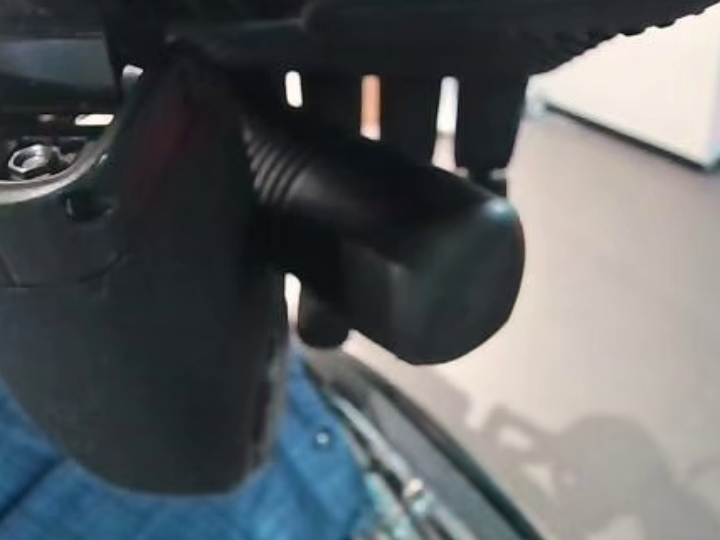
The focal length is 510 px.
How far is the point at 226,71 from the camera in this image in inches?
2.63

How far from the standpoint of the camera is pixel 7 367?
70 millimetres

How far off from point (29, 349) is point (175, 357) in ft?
0.061

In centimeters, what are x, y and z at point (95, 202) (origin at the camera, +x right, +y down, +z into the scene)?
(-2.9, -0.7, 5.4)

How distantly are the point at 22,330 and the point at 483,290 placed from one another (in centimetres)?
7.0

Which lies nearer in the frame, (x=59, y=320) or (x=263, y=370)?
(x=59, y=320)

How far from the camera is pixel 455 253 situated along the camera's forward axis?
0.084 metres

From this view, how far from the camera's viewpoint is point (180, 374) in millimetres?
76

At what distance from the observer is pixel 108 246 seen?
0.188ft

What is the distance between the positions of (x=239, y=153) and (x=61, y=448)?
2.24 inches

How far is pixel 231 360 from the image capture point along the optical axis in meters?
0.084

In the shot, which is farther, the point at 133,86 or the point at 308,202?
the point at 308,202

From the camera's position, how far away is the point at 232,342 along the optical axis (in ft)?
0.271

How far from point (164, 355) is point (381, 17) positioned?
0.054m

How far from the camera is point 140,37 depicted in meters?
0.058

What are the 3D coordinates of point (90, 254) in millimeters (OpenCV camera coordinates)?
(-31, -2, 57)

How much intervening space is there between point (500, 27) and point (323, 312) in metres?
0.063

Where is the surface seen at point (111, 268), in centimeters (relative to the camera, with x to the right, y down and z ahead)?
(-3.0, 0.0, 5.9)

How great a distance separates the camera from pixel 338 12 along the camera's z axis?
0.181 ft

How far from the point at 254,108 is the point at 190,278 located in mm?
42

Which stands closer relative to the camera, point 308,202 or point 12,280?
point 12,280
